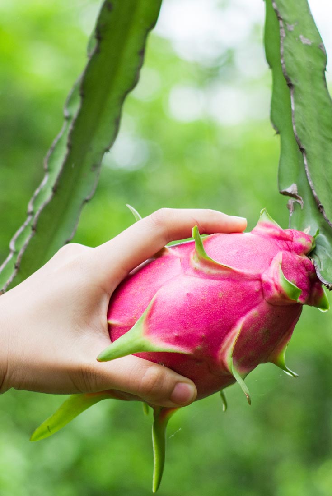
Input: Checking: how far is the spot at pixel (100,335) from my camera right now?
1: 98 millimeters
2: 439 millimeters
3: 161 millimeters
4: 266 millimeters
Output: 2: 439 millimeters
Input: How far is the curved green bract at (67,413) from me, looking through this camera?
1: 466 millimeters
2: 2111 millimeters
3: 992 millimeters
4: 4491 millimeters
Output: 1: 466 millimeters
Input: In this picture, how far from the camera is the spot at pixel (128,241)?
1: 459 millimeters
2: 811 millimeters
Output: 1: 459 millimeters
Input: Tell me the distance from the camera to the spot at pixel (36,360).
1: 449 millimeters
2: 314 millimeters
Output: 1: 449 millimeters
